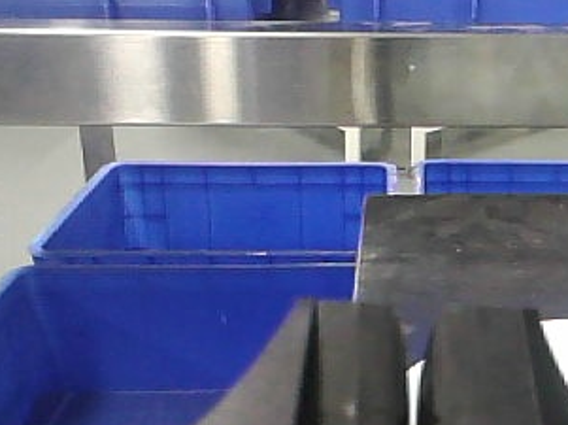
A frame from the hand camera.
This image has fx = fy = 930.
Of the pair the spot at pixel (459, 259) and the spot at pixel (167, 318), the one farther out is the spot at pixel (167, 318).
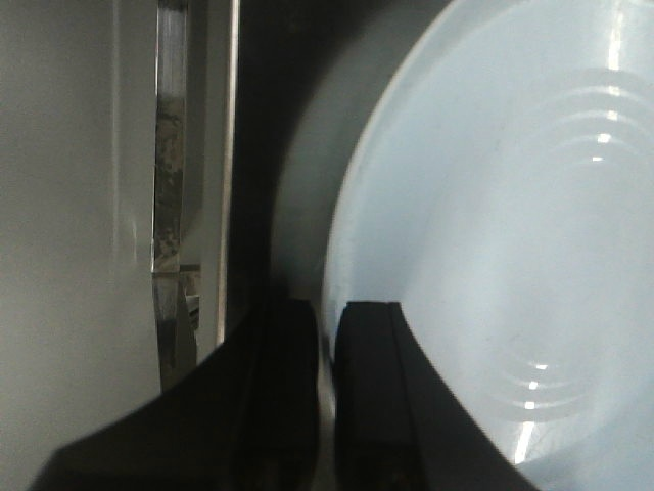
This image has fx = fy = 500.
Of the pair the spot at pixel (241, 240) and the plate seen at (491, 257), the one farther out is the plate seen at (491, 257).
